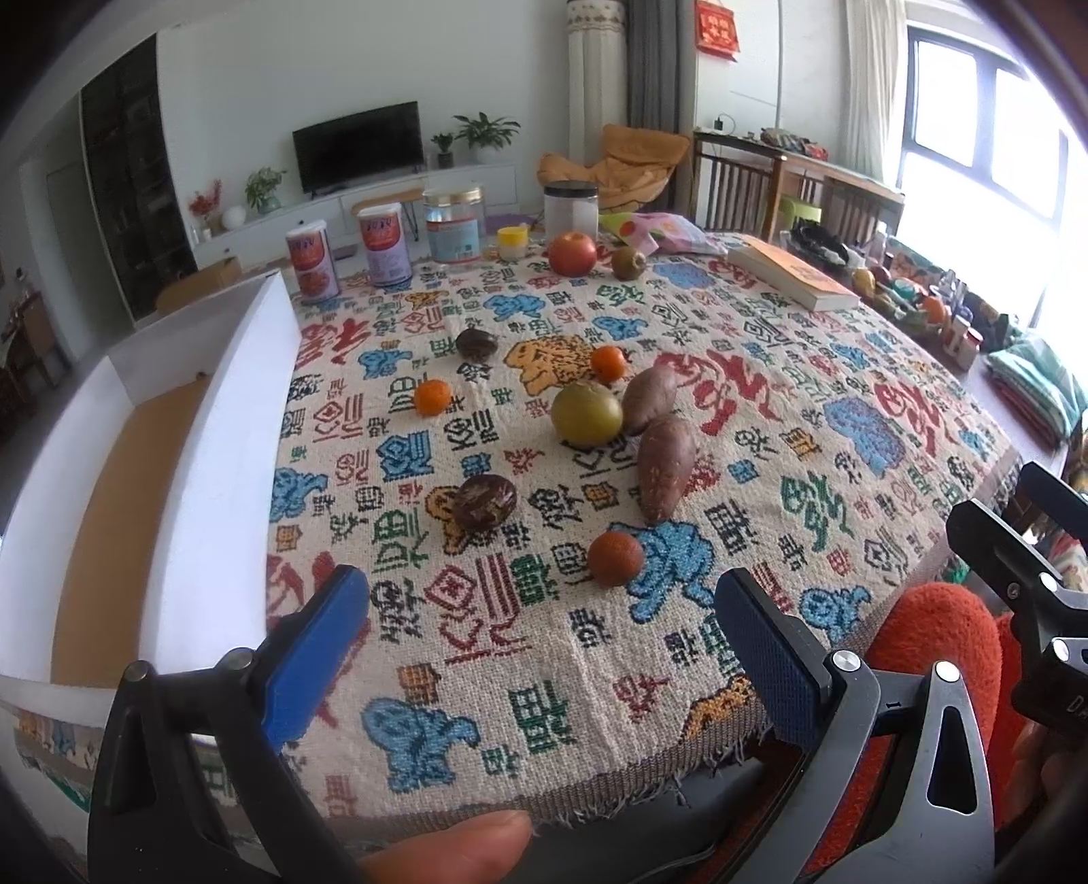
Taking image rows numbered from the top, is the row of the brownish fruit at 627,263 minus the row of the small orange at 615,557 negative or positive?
Negative
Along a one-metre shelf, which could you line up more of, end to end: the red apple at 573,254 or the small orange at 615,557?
The small orange
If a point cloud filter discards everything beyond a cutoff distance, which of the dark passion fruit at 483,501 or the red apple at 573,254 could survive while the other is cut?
The dark passion fruit
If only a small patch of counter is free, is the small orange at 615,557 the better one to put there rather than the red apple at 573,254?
Yes
